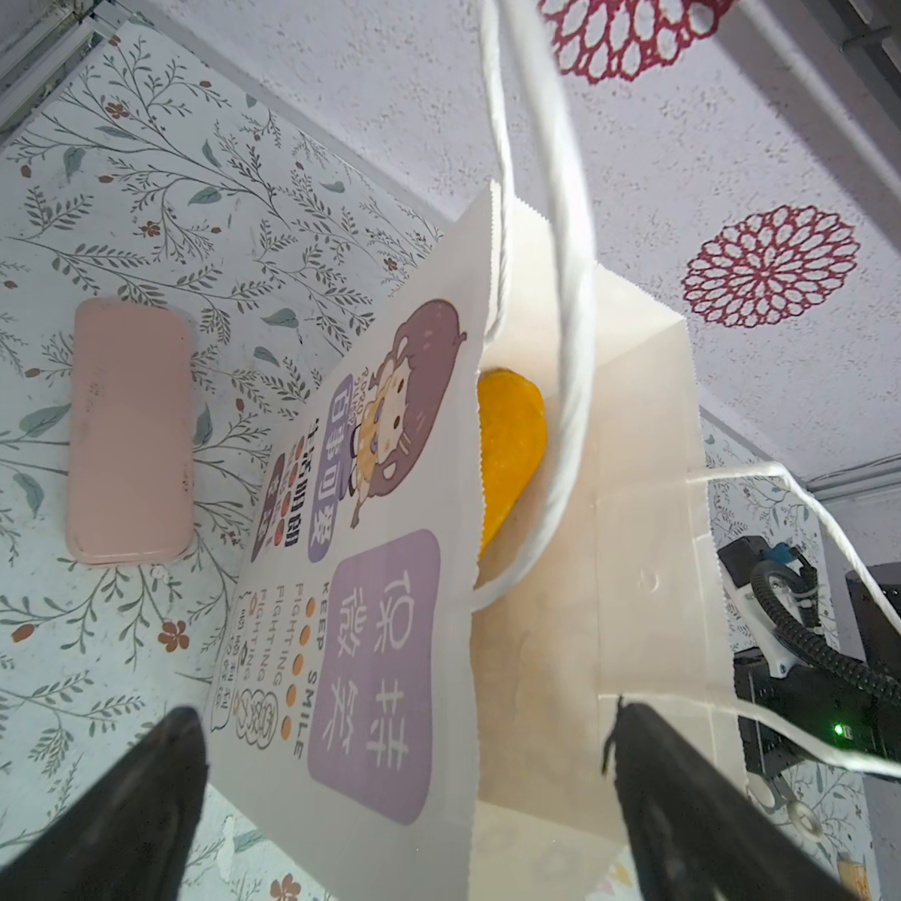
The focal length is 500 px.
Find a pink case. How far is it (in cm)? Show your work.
Position in the image: (131, 442)
Edges: (129, 563), (131, 304)
Size in pixels = sqrt((131 - 129)**2 + (563 - 304)**2) = 259 px
Real size ~ 16.2 cm
Distance = focal length * real size / size in pixels = 500 * 16.2 / 259 = 31.3 cm
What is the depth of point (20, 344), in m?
0.33
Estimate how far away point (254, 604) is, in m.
0.29
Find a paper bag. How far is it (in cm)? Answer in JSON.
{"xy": [346, 696], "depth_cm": 15.9}
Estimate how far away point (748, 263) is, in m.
0.59
